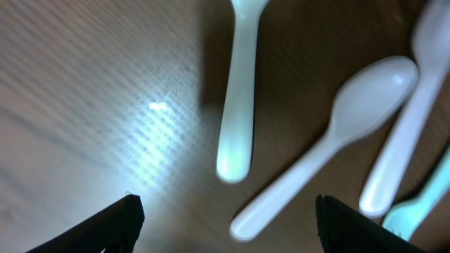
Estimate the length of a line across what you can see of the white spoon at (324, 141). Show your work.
Physical span ≈ 16.9 cm
Endpoints: (231, 235), (408, 59)
Apparent span = √((408 - 231)² + (235 - 59)²) = 250 px
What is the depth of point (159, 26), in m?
0.126
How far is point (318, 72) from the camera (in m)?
0.135
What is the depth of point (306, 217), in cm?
17.6
